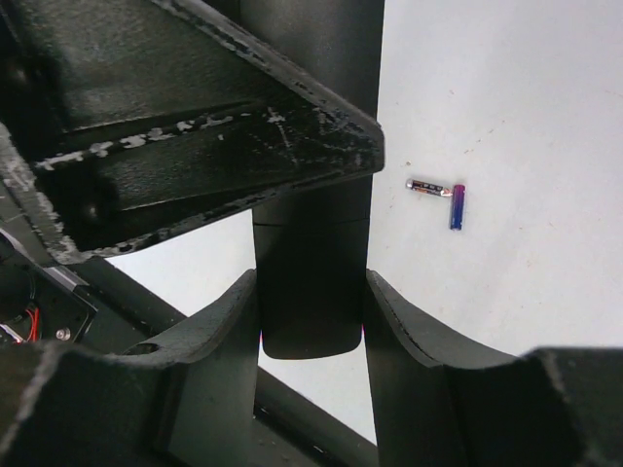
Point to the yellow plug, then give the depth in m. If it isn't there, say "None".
None
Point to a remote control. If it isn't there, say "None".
(311, 253)
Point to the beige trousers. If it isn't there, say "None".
None
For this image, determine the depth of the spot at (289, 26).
Close to 0.094 m.
